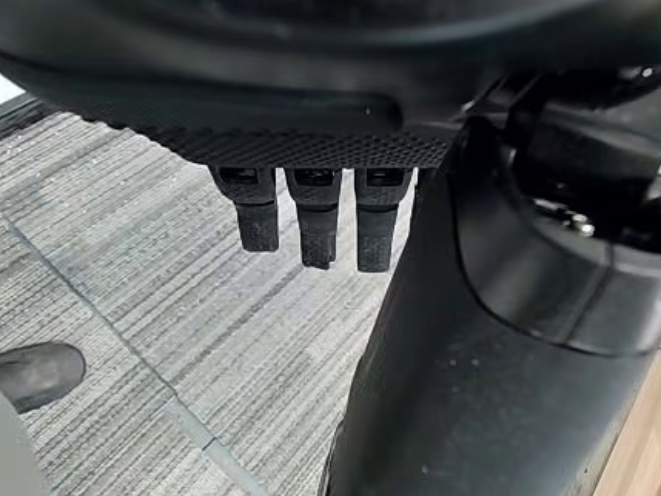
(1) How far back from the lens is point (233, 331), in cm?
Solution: ~63.2 centimetres
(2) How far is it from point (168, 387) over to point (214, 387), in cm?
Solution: ~5.6 centimetres
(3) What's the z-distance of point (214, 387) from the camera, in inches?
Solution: ~24.1 inches
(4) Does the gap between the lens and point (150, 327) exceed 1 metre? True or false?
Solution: false
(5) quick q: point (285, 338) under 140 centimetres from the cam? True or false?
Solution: true
